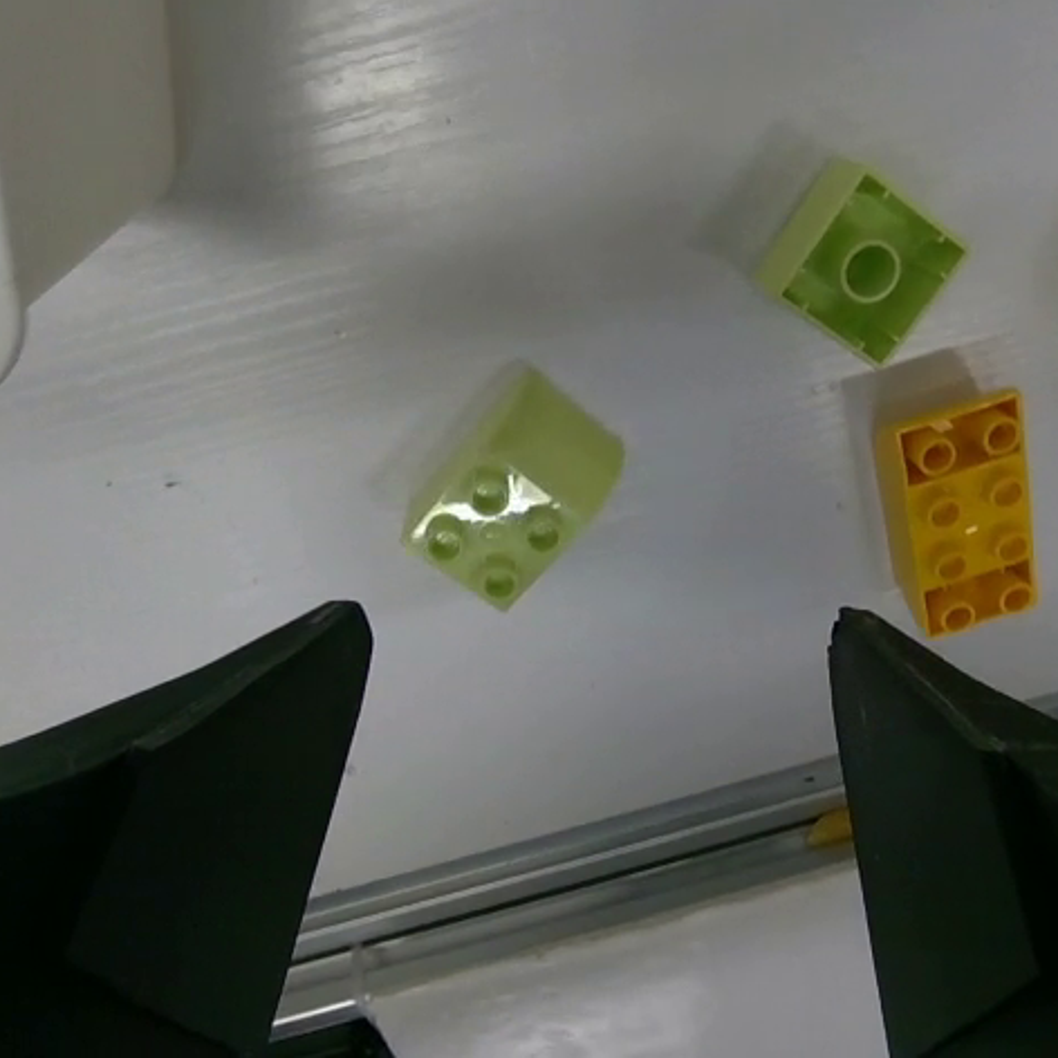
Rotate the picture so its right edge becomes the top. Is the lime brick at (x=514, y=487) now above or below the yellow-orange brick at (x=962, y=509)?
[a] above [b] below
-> [b]
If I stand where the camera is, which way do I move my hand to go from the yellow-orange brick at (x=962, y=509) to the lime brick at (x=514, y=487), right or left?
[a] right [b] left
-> [b]
